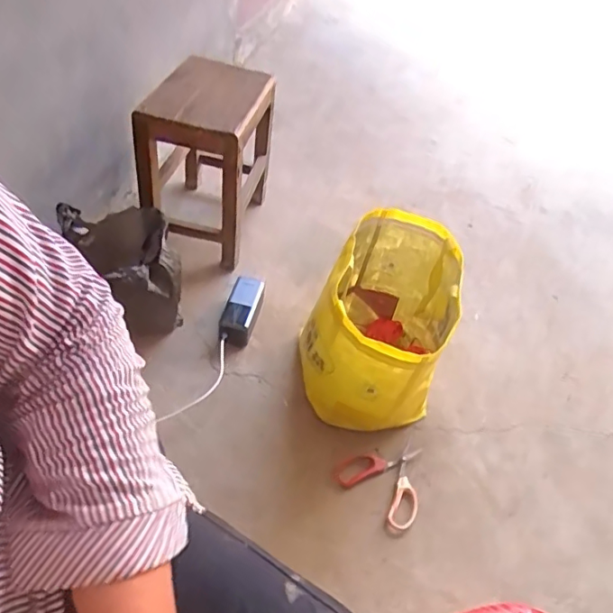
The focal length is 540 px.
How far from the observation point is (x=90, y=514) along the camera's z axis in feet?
0.977

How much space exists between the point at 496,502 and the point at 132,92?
3.435ft

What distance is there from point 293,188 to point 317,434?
69.2cm

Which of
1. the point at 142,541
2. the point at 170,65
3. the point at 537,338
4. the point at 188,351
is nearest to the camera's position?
the point at 142,541

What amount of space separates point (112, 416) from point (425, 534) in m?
0.604

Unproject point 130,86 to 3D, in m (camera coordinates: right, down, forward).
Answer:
(-0.370, -0.461, 1.127)

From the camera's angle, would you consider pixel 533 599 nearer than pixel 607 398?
Yes

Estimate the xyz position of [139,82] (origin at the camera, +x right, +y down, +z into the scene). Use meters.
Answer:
(-0.360, -0.483, 1.157)

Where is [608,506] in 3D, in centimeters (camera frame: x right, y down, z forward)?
(47.5, 31.4, 84.5)

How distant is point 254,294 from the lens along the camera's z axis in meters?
1.004

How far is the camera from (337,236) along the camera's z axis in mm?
1202

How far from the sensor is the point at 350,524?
77.9 centimetres

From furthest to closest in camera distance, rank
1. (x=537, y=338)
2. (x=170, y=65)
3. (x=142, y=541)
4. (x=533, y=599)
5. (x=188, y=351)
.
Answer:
(x=170, y=65), (x=537, y=338), (x=188, y=351), (x=533, y=599), (x=142, y=541)

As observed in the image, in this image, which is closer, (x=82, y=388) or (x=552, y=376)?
(x=82, y=388)

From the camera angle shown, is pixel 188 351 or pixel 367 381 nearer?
pixel 367 381

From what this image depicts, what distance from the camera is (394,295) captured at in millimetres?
987

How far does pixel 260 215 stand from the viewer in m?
1.322

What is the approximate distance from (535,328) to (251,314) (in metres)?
0.593

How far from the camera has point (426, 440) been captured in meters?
0.881

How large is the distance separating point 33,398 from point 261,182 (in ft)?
3.530

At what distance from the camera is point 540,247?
53.66 inches

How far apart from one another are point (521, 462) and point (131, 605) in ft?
2.490

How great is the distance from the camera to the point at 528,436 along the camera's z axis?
93.3 cm
